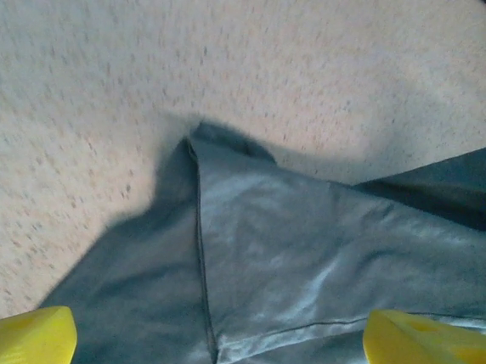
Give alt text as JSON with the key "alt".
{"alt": "A grey cloth with a folded edge lying on a pale speckled surface, with yellow gripper fingers at the bottom corners."}
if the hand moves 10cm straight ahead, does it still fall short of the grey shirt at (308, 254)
Yep.
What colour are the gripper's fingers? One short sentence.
The gripper's fingers are yellow.
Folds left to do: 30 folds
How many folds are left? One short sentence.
There are 30 folds left.
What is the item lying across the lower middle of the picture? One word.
Cloth
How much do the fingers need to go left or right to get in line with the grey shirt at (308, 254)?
Right: 6.9cm.
